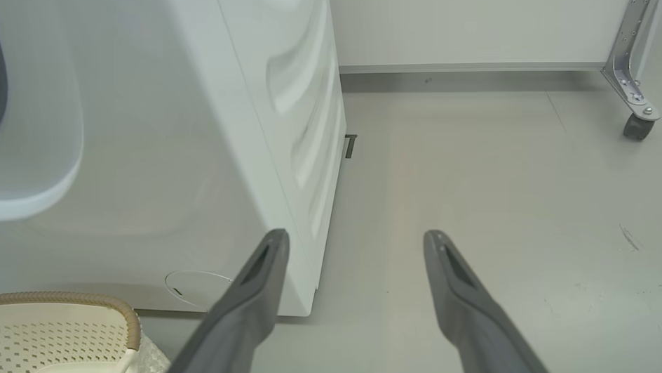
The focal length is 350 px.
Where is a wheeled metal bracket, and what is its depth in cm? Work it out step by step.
Location: (618, 69)
Opposite edges: (627, 4), (633, 138)
Apparent span = √((633 - 627)² + (138 - 4)²) = 134 px
Real span ≈ 24.8 cm
Depth = focal length × real span / apparent span = 350 × 24.8 / 134 = 64.8 cm
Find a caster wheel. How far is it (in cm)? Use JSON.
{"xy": [637, 130], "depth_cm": 61.1}
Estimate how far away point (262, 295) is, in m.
0.081
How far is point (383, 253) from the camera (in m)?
0.514
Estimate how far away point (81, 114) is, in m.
0.221
